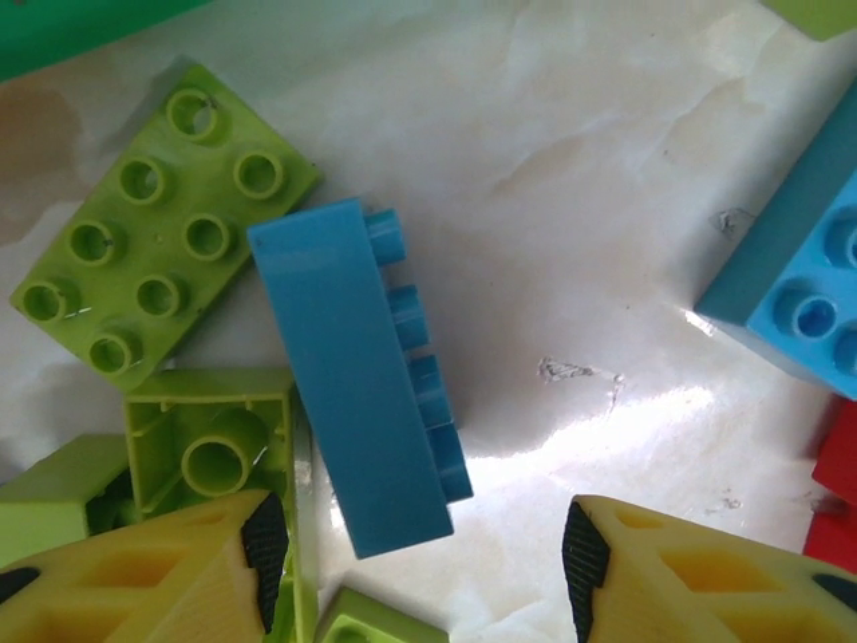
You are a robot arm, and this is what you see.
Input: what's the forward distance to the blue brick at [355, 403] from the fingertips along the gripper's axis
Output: 9 millimeters.
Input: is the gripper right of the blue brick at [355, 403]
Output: Yes.
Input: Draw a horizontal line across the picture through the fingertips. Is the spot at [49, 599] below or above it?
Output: Below.
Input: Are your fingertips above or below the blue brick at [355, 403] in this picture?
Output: Below.
